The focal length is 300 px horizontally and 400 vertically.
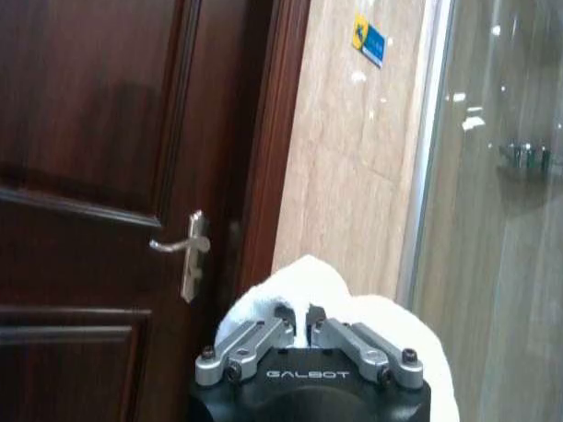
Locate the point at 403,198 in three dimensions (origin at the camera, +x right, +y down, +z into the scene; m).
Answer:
(0.370, -0.028, 0.912)

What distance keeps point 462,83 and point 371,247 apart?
1.652ft

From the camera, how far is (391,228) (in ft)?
2.906

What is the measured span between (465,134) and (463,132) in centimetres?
1.3

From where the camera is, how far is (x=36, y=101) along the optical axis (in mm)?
508

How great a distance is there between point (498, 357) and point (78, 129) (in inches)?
40.15

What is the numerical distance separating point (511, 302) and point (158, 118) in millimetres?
903

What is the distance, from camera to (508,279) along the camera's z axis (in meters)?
0.768

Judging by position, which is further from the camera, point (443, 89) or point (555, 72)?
point (443, 89)

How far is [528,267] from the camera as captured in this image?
2.426ft

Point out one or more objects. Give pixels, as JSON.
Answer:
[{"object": "towel", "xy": [353, 313]}]

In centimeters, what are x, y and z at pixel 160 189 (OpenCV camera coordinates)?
(-25.0, -3.4, 62.5)

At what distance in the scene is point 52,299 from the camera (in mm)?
536

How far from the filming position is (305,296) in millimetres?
192

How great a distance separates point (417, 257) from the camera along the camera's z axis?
0.939 meters

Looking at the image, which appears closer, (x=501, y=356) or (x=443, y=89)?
(x=501, y=356)

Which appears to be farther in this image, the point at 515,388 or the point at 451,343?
the point at 451,343

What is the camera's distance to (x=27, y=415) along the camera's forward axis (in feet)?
1.737
